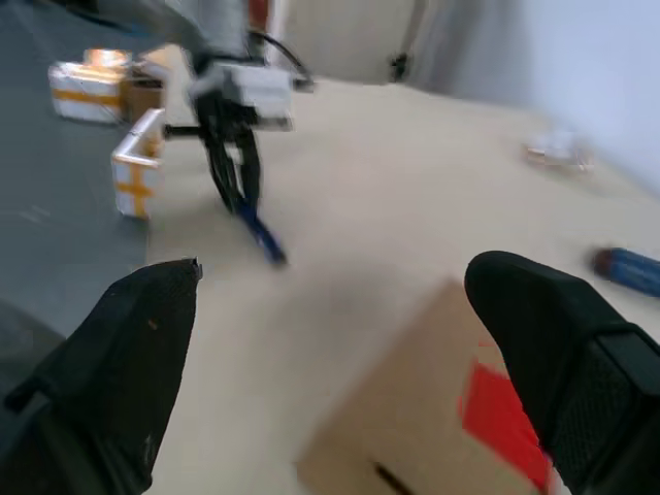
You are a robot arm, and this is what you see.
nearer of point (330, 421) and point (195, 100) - point (330, 421)
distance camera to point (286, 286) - 32 cm
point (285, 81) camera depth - 31 cm
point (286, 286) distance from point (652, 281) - 39 cm
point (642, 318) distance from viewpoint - 39 cm
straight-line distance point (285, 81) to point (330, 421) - 24 cm
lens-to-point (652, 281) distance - 42 cm
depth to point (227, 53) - 32 cm
